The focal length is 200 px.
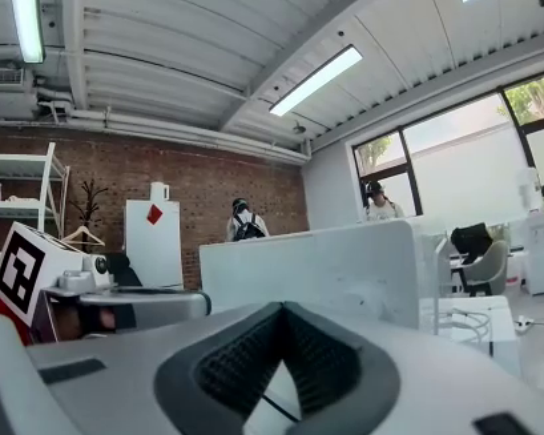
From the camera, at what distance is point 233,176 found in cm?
308.0

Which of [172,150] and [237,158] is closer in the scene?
[172,150]

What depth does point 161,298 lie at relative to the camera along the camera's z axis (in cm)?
14.0

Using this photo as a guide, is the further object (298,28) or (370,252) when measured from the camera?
(298,28)

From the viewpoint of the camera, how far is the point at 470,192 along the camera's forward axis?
1.990 metres

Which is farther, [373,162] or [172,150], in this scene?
[373,162]

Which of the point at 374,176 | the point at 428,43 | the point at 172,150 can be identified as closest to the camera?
the point at 428,43

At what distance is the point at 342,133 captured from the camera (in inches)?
122.98

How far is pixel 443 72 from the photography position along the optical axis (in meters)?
1.746

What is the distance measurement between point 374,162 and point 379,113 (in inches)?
31.92

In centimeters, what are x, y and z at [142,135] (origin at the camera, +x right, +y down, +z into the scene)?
(-160.7, -99.5, 215.2)

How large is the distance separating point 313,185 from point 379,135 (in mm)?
1516

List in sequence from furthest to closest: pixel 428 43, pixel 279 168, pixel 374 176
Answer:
pixel 279 168 > pixel 374 176 > pixel 428 43

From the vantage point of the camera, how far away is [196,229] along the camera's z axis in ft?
8.657

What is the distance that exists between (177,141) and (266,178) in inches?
61.91

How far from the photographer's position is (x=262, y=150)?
315.6 centimetres

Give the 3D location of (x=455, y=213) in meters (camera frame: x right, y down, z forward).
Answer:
(2.516, -0.021, 2.161)

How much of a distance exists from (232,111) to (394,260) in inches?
109.07

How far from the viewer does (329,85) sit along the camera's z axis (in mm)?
2203

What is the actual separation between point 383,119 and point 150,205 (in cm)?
331.7

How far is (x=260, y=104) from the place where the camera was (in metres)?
2.482

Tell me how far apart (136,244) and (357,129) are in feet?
11.054

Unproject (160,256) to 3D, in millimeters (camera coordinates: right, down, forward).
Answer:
(-1064, 374, 1791)
